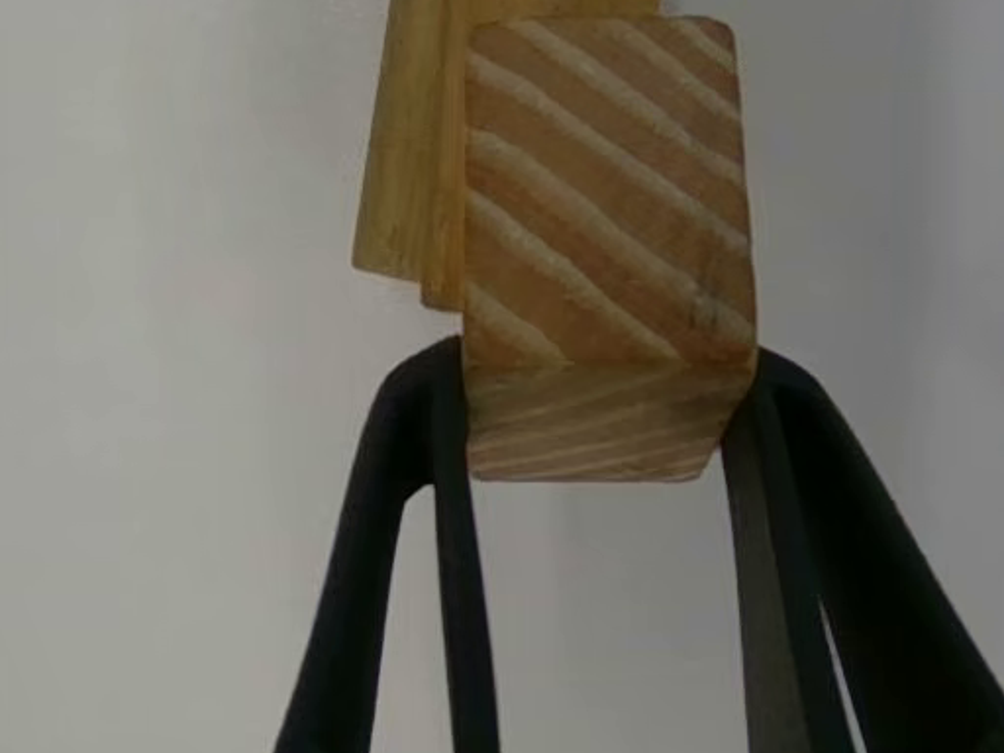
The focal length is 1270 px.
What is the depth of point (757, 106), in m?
0.221
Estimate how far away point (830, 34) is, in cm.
21.7
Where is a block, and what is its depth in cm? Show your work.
Position in the image: (604, 153)
Edges: (605, 18), (610, 479)
Span in pixels = √((610 - 605)² + (479 - 18)²) = 461 px
Real span ≈ 4.3 cm
Distance from the camera = focal length × real span / span in pixels = 1270 × 4.3 / 461 = 11.8 cm
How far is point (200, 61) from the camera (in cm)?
21.9
